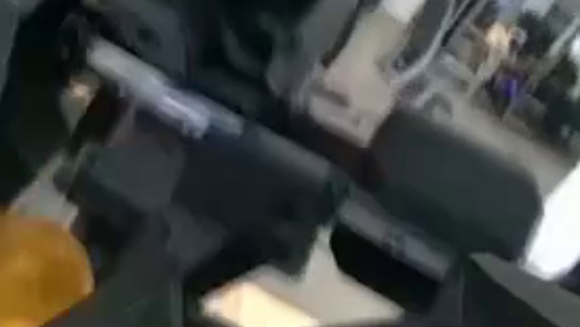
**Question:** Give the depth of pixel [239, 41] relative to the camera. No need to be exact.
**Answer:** Roughly 16 cm

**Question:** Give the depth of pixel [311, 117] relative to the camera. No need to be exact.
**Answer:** Roughly 17 cm

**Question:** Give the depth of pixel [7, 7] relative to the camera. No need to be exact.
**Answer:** Roughly 15 cm

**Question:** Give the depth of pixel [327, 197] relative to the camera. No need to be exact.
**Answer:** Roughly 14 cm

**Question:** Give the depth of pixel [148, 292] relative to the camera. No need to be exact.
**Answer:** Roughly 9 cm

